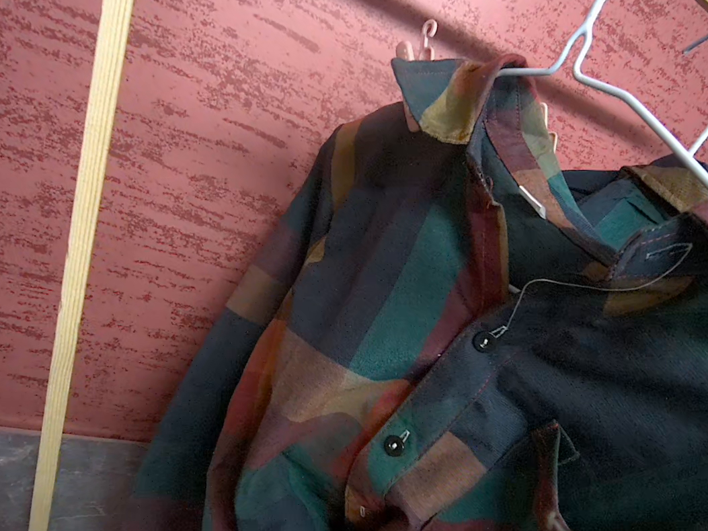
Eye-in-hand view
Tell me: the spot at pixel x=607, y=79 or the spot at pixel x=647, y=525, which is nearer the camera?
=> spot at pixel x=647, y=525
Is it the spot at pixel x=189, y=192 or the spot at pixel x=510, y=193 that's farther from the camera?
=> spot at pixel x=189, y=192
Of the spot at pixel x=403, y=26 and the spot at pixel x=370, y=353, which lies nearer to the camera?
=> spot at pixel x=370, y=353
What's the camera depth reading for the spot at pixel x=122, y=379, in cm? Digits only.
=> 51.3
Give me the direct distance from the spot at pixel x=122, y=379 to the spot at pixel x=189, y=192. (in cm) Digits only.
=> 23.3
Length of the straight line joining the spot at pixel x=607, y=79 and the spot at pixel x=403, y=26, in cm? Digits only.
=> 25.8
